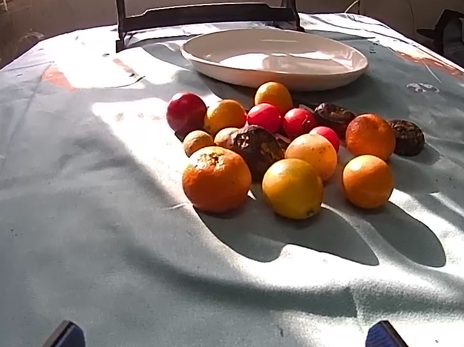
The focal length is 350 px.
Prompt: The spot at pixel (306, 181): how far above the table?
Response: 27 millimeters

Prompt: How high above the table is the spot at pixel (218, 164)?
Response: 31 millimeters

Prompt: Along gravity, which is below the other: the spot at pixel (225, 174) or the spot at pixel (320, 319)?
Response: the spot at pixel (320, 319)

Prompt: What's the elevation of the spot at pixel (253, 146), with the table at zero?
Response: 23 millimeters

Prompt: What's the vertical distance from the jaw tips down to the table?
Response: 41 millimeters

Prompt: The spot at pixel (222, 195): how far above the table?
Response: 16 millimeters

